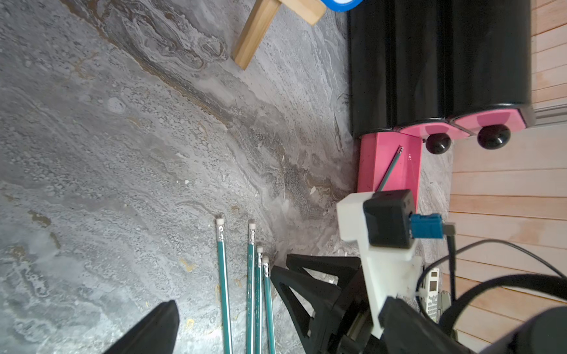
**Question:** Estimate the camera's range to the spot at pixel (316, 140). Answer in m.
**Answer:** 0.290 meters.

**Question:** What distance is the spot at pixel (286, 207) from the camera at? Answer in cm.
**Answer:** 25.4 centimeters.

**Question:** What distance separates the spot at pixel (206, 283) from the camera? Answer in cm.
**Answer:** 19.1 centimeters.

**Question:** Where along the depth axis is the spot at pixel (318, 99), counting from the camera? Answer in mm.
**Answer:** 295 millimeters.

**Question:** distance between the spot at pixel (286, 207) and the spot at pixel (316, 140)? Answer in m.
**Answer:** 0.095 meters.

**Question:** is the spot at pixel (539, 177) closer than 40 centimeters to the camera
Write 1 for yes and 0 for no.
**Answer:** 0

